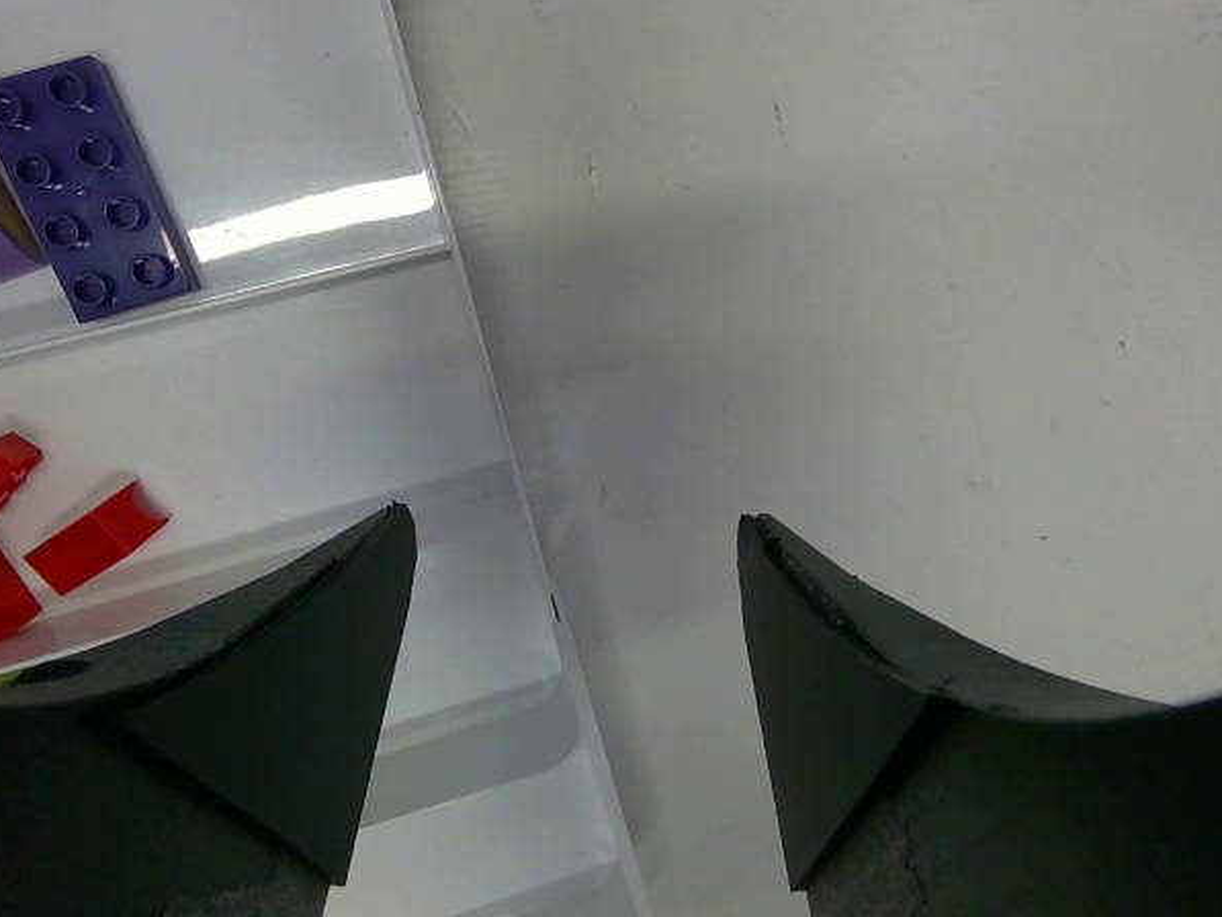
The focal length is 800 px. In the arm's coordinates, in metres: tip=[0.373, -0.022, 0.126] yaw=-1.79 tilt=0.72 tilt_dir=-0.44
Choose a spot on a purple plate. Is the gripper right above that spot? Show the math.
Purple plate: at (84, 181)
Where the gripper would land: (523, 423)
Offset right in the picture ≈ -0.118 m
Offset up in the picture ≈ 0.071 m
Picture right, in the arm's axes = (cos(yaw), sin(yaw)) = (cos(-1.79), sin(-1.79)) = (-0.217, -0.976)
Picture up, in the arm's axes = (-sin(yaw), cos(yaw)) = (0.976, -0.217)
Move = offset right × picture right + offset up × picture up = -0.118 × (-0.217, -0.976) + 0.071 × (0.976, -0.217) = (0.095, 0.100) m
Goal = tip + move = (0.373, -0.022) + (0.095, 0.100) = (0.468, 0.078) m
Distance to move = √(0.095² + 0.100²) = 0.138 m
Lined up (within 0.02 m)? 0.138 ≥ 0.02, so no
